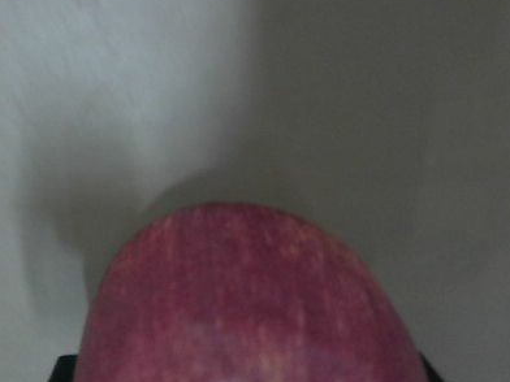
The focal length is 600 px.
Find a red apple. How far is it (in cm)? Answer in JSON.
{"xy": [245, 344], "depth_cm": 12.5}
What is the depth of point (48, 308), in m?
0.187
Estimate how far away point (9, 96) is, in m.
0.168
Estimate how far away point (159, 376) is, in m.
0.124
